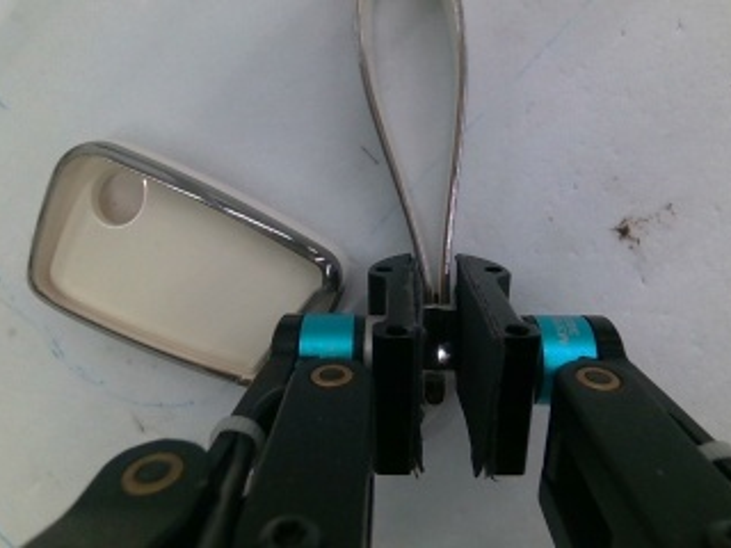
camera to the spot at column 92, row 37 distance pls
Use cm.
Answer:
About 11.9 centimeters.
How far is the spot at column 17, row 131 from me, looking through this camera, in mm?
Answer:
About 125 millimeters.
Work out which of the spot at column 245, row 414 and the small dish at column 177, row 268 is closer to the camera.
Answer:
The spot at column 245, row 414.
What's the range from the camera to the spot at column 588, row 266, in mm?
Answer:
About 105 millimeters.
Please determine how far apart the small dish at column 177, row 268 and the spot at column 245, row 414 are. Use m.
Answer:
About 0.063 meters.
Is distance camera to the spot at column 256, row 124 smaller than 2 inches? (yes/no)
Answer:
No.
